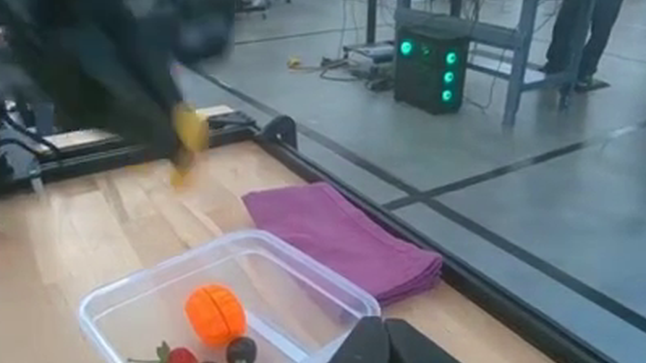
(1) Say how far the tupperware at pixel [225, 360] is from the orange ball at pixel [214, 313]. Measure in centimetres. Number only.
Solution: 3.9
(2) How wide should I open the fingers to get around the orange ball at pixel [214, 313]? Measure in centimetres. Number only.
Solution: 4.0
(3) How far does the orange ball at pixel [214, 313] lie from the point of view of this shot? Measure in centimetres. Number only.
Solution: 41.0
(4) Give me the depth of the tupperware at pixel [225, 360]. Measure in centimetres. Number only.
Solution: 41.7
